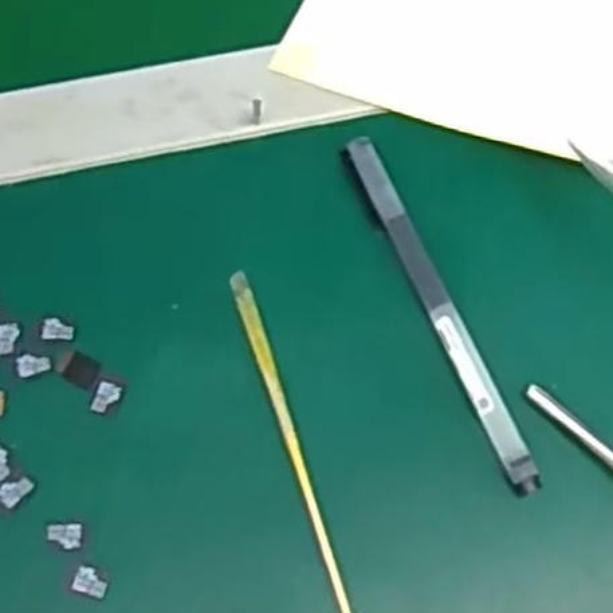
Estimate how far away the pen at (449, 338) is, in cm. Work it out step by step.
Opposite edges: (351, 140), (533, 492)
Actual span across the view ≈ 14.7 cm
Span in pixels = √((533 − 351)² + (492 − 140)²) = 396 px
Focal length ≈ 1050 px
Distance = focal length × actual span ÷ span in pixels = 1050 × 14.7 ÷ 396 = 39.0 cm
